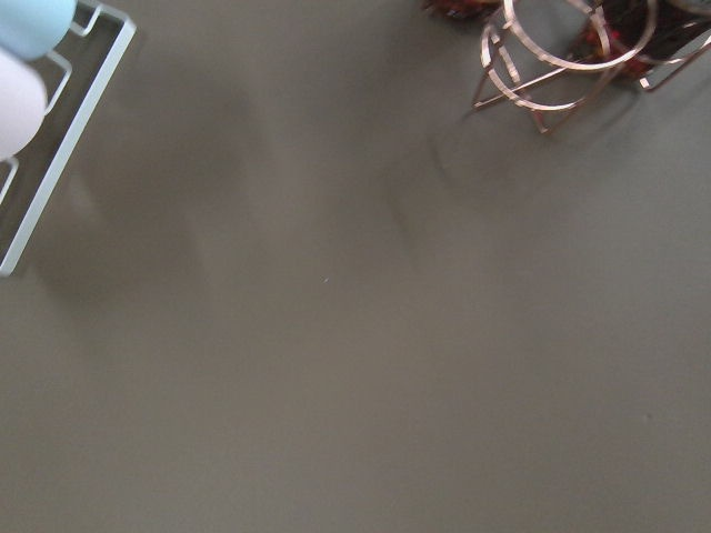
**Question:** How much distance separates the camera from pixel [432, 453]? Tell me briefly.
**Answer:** Relative to the camera, pixel [432, 453] sits at a depth of 381 millimeters.

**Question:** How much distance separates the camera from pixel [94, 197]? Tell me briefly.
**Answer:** Relative to the camera, pixel [94, 197] sits at a depth of 399 millimeters.

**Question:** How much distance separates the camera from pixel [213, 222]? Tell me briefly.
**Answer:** Relative to the camera, pixel [213, 222] sits at a depth of 398 millimeters.

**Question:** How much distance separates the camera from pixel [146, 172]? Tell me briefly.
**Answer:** Relative to the camera, pixel [146, 172] sits at a depth of 402 millimeters.

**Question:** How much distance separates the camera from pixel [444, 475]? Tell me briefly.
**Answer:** Relative to the camera, pixel [444, 475] sits at a depth of 379 millimeters.

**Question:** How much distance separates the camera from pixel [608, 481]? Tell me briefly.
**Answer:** Relative to the camera, pixel [608, 481] sits at a depth of 381 millimeters.

